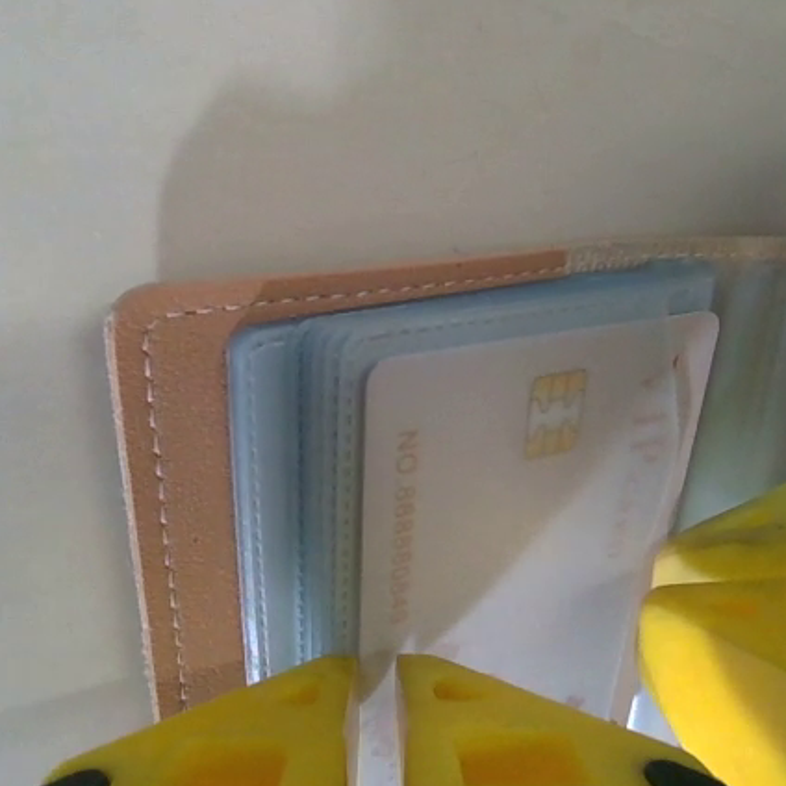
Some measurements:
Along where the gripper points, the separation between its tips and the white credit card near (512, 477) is 0.5 inches.
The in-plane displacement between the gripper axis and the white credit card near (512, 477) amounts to 0.7 inches right and 1.0 inches up.
